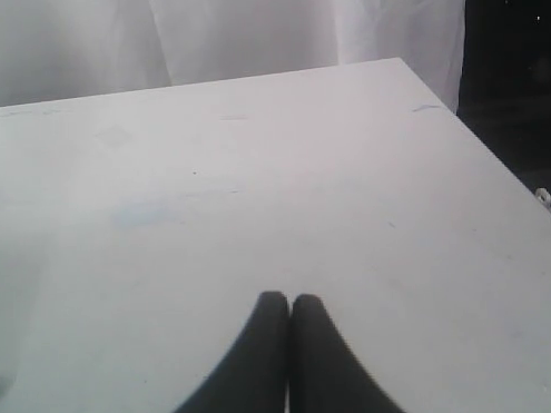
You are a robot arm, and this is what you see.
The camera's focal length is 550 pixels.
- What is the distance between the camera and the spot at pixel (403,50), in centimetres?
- I'd say 81.1 cm.
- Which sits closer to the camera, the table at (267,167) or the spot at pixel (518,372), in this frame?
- The spot at pixel (518,372), it seems.
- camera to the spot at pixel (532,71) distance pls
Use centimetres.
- 178.3 cm from the camera.
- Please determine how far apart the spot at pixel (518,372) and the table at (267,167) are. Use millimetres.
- That's roughly 282 mm.
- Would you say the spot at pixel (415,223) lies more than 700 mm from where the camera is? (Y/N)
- N.
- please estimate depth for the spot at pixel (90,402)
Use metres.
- 0.325 m or so.
